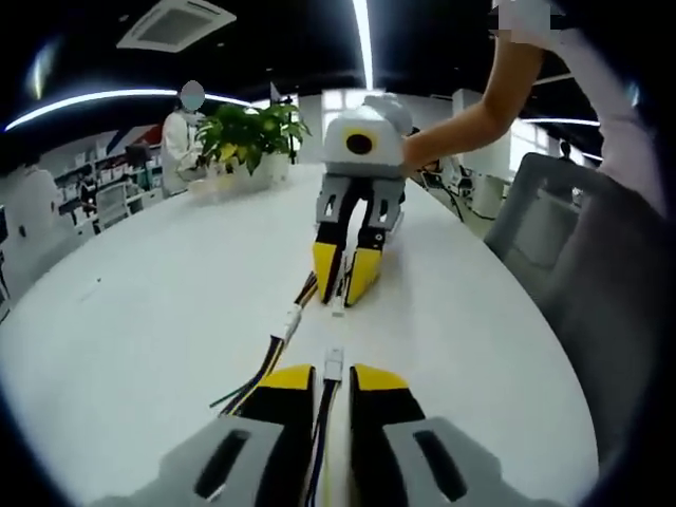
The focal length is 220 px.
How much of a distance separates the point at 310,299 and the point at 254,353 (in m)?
0.071

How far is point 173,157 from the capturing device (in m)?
1.014

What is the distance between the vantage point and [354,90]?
458.2 centimetres

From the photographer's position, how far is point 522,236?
233 millimetres

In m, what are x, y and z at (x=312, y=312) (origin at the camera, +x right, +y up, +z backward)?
(-0.020, -0.040, -0.177)

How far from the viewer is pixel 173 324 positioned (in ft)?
0.506

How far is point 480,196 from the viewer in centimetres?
313.5

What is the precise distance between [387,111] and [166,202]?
1.088m

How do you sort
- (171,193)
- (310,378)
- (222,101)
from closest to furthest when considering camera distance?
(310,378)
(171,193)
(222,101)

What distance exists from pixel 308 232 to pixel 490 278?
0.841 ft

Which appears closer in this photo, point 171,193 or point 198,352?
point 198,352

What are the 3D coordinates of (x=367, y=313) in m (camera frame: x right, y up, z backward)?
(0.024, -0.041, -0.175)

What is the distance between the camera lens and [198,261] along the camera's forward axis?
0.851ft

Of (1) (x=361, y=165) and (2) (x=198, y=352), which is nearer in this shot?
(2) (x=198, y=352)

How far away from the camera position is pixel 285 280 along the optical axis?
218mm

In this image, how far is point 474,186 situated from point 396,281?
420.6 cm

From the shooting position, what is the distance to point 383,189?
212 mm

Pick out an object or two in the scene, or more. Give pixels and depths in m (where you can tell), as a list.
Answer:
- person [182, 143]: 1.063 m
- potted plant [247, 135]: 0.549 m
- bench [147, 317]
